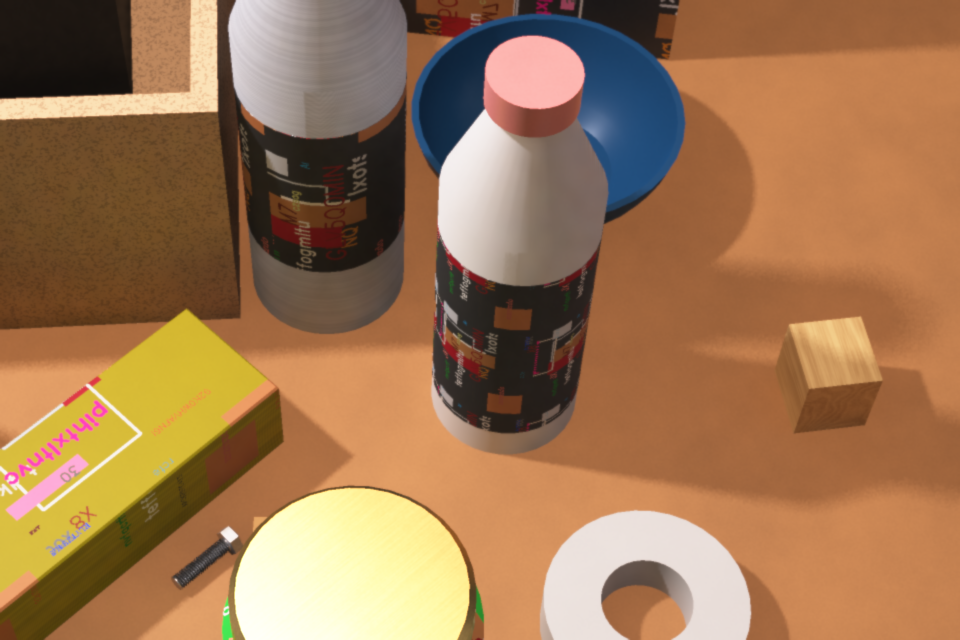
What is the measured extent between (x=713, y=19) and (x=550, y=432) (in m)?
0.238

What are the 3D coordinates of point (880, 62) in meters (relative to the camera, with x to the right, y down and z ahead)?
(0.177, -0.114, 0.801)

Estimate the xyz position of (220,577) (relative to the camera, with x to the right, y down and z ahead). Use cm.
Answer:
(-9.2, 9.1, 64.1)

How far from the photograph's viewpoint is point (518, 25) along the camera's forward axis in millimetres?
754

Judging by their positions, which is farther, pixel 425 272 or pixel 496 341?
pixel 425 272

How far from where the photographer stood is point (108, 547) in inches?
24.34

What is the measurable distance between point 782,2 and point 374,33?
0.292 metres

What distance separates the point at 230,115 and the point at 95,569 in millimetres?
187

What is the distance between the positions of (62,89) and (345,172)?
0.181 metres

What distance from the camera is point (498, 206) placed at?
1.863 ft

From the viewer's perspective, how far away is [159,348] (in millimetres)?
650

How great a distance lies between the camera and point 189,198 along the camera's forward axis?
25.36 inches

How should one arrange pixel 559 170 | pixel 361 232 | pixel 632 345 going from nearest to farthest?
1. pixel 559 170
2. pixel 361 232
3. pixel 632 345

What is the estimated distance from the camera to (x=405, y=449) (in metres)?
0.675

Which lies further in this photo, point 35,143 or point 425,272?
point 425,272

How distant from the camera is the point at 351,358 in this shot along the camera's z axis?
0.697 m

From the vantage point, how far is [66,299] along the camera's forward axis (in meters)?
0.686
